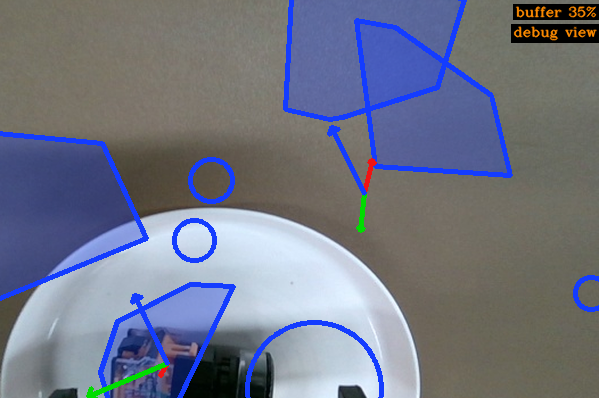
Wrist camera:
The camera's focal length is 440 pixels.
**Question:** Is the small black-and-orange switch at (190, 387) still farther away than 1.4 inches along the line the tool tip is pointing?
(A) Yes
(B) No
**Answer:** (B) No

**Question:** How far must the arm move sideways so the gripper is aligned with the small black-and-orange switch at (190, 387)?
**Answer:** Left: 0.3 inches.

